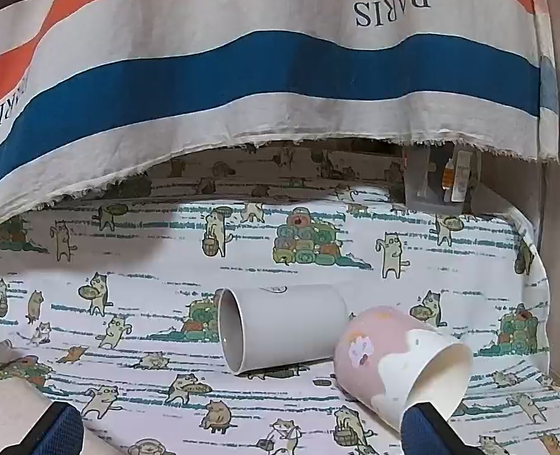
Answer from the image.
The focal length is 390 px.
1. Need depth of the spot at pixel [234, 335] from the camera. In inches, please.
The camera is 15.0 in from the spot at pixel [234, 335].
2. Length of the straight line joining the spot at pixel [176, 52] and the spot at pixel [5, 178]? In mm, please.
Best guess: 218 mm.
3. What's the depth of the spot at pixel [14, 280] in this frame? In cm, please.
41.5 cm or so.
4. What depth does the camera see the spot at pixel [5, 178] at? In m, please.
0.320 m or so.
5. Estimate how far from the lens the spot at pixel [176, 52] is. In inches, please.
Somewhere near 14.3 in.
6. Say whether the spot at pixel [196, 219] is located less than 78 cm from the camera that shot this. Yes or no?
Yes
